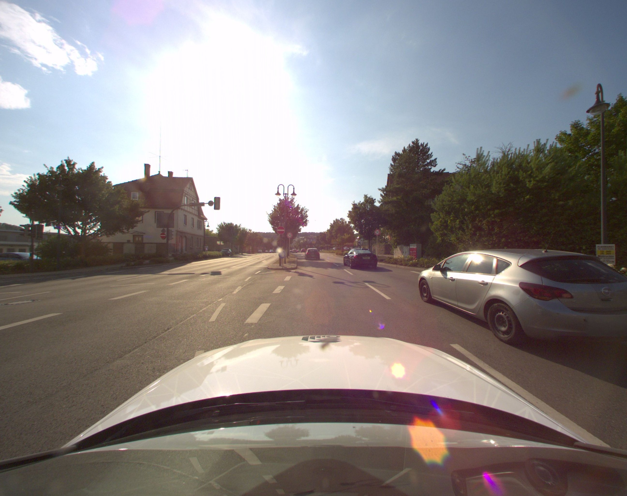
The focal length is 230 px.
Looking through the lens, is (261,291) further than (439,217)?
No

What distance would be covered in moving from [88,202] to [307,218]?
2067 cm

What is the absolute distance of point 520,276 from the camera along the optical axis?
3491 mm

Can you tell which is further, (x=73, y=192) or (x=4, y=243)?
(x=4, y=243)

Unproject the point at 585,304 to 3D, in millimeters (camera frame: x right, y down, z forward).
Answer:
(3280, 702, 2874)

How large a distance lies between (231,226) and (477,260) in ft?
167

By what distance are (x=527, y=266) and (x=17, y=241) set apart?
240ft

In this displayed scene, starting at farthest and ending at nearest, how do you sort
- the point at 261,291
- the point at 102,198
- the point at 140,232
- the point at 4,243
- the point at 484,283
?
1. the point at 4,243
2. the point at 140,232
3. the point at 102,198
4. the point at 261,291
5. the point at 484,283

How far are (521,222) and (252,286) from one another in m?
13.9

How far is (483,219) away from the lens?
45.7ft

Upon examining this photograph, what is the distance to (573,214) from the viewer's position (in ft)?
33.7

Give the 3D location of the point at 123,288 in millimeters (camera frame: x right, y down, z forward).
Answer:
(-7881, 1657, 9527)

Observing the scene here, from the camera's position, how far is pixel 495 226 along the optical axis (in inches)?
531

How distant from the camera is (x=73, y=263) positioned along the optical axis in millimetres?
18646

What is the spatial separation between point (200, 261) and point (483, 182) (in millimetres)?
28894

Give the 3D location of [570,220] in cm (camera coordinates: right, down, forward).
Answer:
(1126, -116, 1048)

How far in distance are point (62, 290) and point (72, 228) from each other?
17595mm

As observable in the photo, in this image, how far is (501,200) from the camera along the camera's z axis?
12649mm

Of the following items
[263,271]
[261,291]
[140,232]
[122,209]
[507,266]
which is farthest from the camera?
[140,232]

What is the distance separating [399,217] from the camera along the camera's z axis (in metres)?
25.2

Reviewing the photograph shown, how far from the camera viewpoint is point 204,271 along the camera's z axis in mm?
15755

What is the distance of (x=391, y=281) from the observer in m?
10.0

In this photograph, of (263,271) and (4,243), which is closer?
(263,271)
